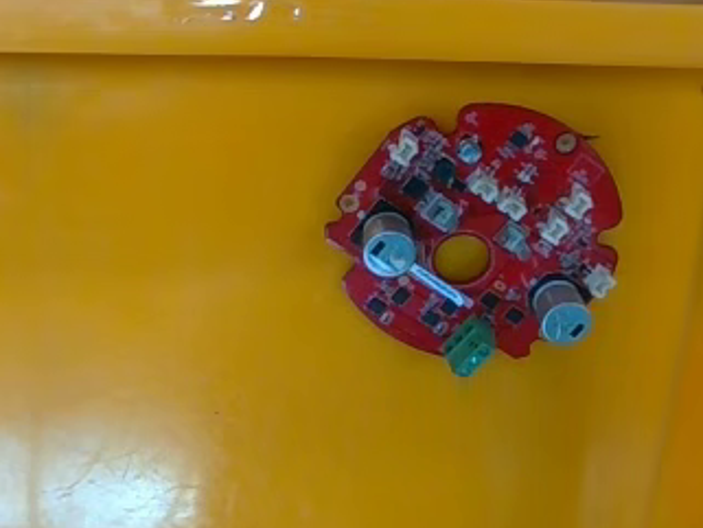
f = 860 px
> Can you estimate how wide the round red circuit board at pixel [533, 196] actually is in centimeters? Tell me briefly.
Roughly 8.7 centimetres.
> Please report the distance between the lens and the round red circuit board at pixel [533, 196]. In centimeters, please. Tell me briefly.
27.1 centimetres.
